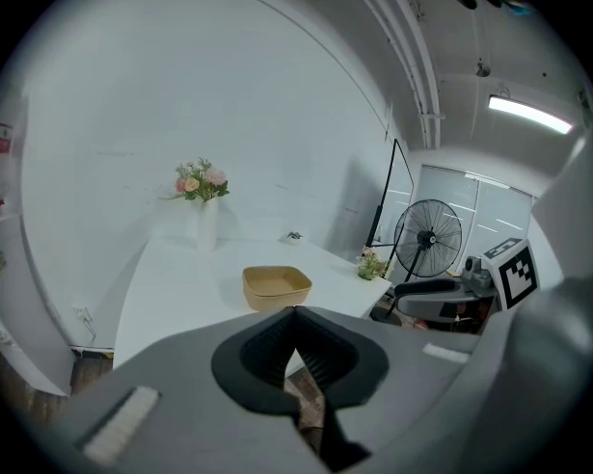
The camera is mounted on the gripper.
For the log: distance between the point at (300, 231) and the point at (358, 145) in cm?
Estimated: 91.8 cm.
What depth does the camera see the point at (300, 231) at in cm?
94.6 cm, roughly.
Between the point at (286, 131) and the point at (168, 276), what's the distance in cm?
Estimated: 79.5 cm.
